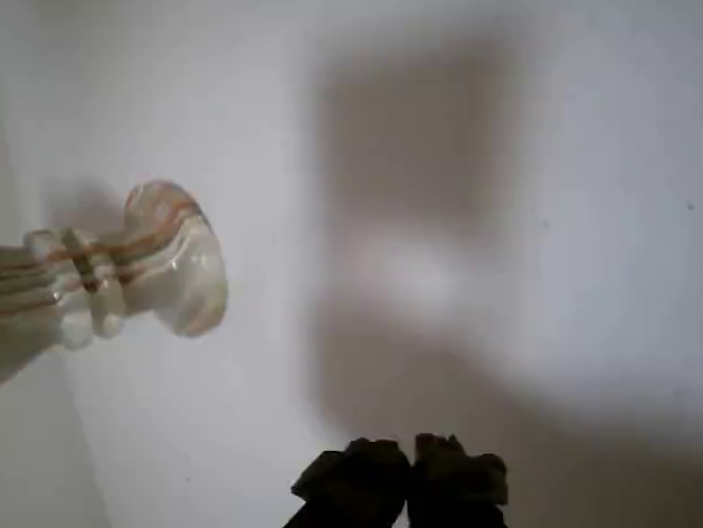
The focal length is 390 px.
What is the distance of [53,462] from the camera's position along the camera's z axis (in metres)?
0.332

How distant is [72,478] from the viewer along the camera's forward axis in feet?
1.148

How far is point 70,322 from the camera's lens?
0.121 metres

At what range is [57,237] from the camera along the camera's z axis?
0.411 ft

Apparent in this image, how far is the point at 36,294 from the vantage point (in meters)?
0.115
